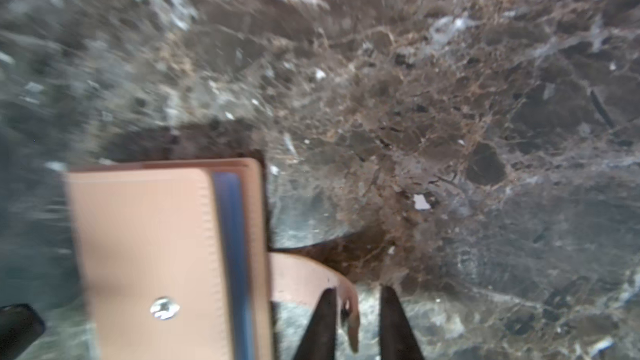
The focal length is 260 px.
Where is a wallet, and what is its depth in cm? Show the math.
Location: (182, 277)
Edge pixels: (80, 275), (322, 265)
Apparent size = √((322 - 80)² + (275 - 265)²) = 242 px
Actual size ≈ 10.0 cm
Distance from the camera = focal length × actual size / apparent size = 260 × 10.0 / 242 = 10.7 cm
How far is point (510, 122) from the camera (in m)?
0.11
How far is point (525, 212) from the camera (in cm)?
11.2
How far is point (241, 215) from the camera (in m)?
0.11
